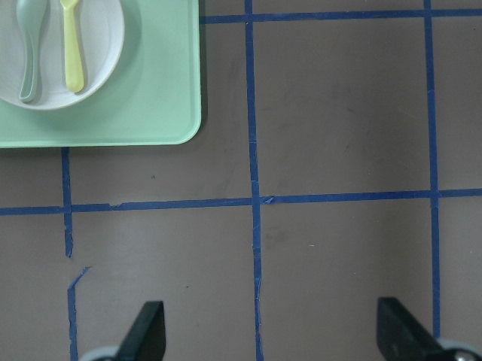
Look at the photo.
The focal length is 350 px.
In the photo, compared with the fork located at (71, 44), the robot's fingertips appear lower.
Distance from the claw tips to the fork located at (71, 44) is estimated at 42.4 cm.
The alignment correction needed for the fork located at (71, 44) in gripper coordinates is 22.8 cm left and 20.0 cm up.
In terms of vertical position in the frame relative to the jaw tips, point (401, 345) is further down.
